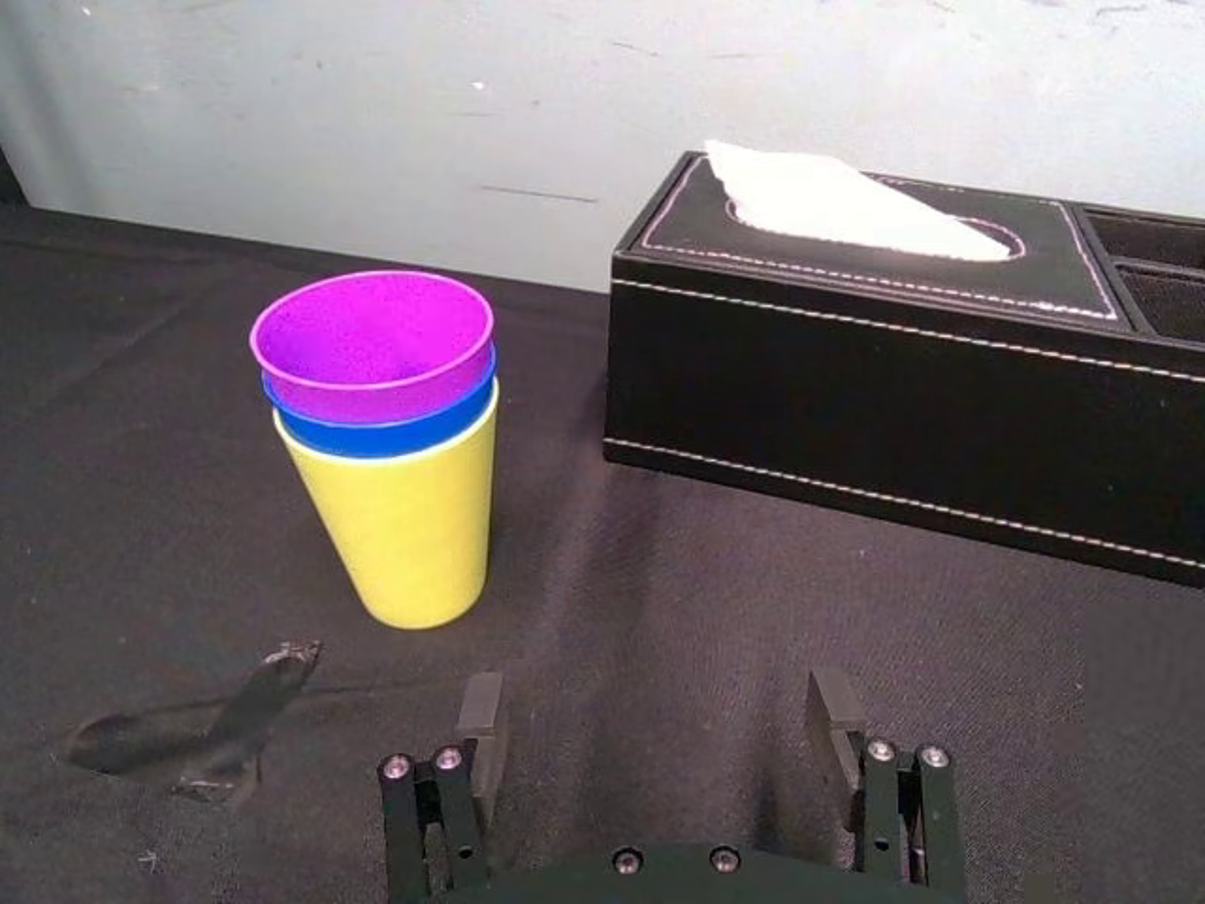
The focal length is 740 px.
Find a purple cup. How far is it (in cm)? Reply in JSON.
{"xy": [383, 347], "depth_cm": 23.1}
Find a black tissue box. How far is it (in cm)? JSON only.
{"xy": [1013, 403], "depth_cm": 25.1}
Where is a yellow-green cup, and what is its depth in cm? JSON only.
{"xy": [407, 516], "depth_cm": 21.0}
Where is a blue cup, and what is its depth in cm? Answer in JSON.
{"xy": [353, 441], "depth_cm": 18.8}
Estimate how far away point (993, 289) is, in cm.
25.0
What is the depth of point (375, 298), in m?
0.220
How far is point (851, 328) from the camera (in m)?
0.252
